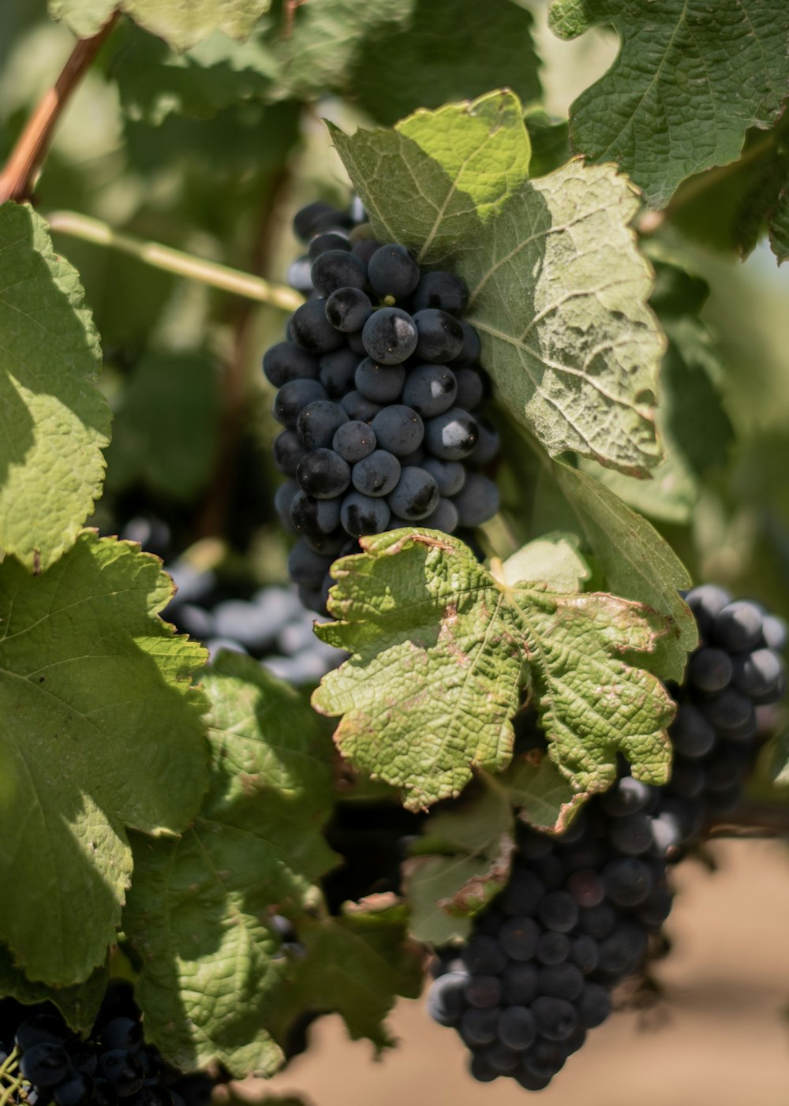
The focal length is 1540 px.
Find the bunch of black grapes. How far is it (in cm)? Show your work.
Position in the image: (609, 868)
Endpoints: (472, 1072), (777, 621)
Span in the image = √((777 - 472)² + (1072 - 621)²) = 544 px
Physical span ≈ 15.2 cm
Distance from the camera = focal length · physical span / span in the image = 1540 · 15.2 / 544 = 43.0 cm
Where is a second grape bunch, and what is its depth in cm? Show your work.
Position in the image: (373, 399)
Endpoints: (323, 605), (357, 207)
Span in the image = √((357 - 323)² + (605 - 207)²) = 399 px
Physical span ≈ 10.1 cm
Distance from the camera = focal length · physical span / span in the image = 1540 · 10.1 / 399 = 39.0 cm
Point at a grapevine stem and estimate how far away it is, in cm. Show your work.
Position in the image: (175, 260)
Endpoints: (49, 216), (301, 302)
Span in the image = √((301 - 49)² + (302 - 216)²) = 266 px
Physical span ≈ 8.3 cm
Distance from the camera = focal length · physical span / span in the image = 1540 · 8.3 / 266 = 48.1 cm
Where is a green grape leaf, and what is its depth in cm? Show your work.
Position in the image: (233, 875)
Endpoints: (190, 1067), (277, 679)
Span in the image = √((277 - 190)² + (1067 - 679)²) = 398 px
Physical span ≈ 10.7 cm
Distance from the camera = focal length · physical span / span in the image = 1540 · 10.7 / 398 = 41.4 cm
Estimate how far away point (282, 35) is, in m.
0.485
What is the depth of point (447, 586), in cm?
37.7
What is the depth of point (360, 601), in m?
0.373
